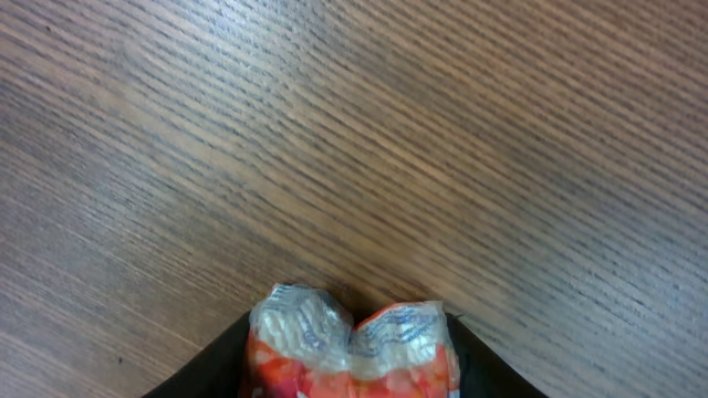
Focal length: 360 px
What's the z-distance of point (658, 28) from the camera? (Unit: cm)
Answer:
8.3
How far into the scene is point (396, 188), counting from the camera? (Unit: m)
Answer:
0.097
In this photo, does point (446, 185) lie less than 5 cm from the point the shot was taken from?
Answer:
nope
